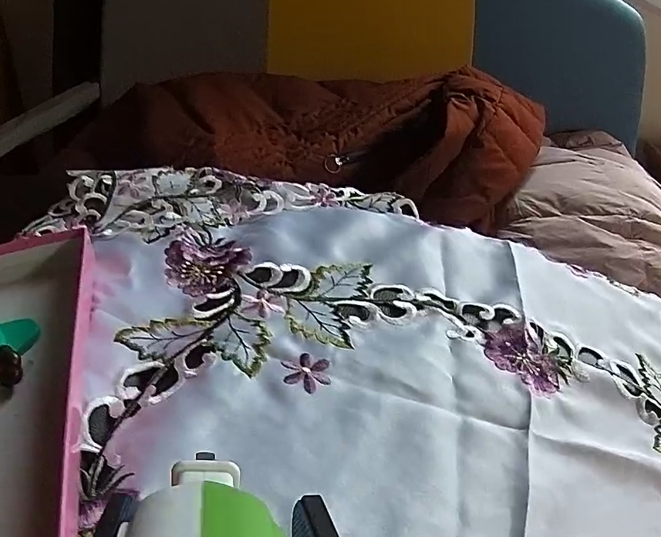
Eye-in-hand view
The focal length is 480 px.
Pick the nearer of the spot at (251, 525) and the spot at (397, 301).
The spot at (251, 525) is closest.
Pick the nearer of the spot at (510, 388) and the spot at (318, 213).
The spot at (510, 388) is closest.
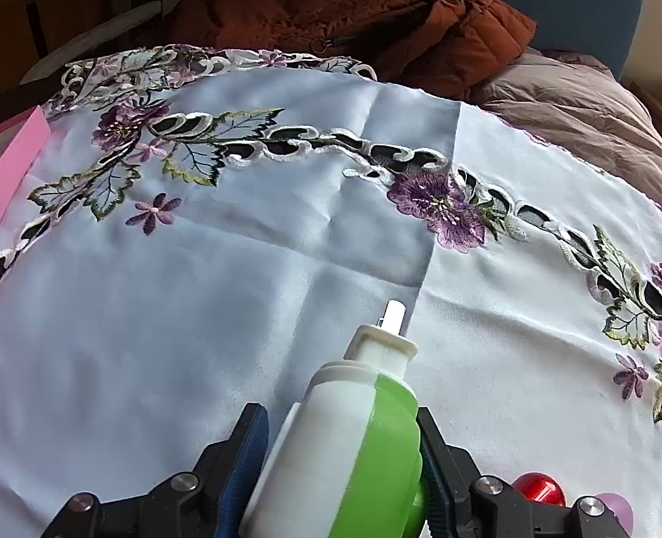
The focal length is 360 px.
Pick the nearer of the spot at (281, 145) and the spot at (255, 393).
The spot at (255, 393) is closest.
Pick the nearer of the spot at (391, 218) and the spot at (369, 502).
The spot at (369, 502) is closest.
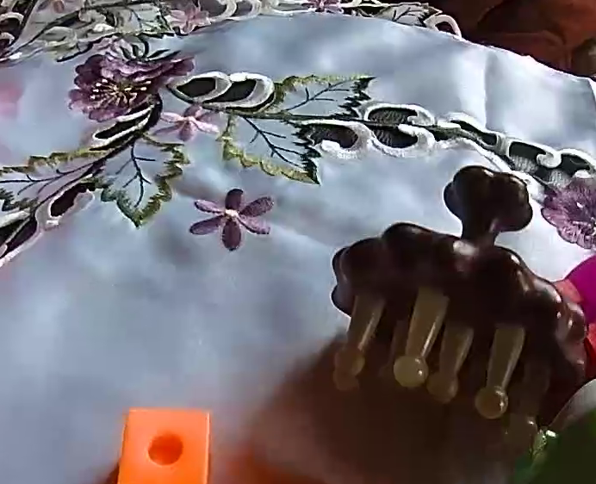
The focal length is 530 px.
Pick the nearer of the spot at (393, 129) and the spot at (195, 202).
The spot at (195, 202) is closest.
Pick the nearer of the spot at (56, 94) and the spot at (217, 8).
The spot at (56, 94) is closest.
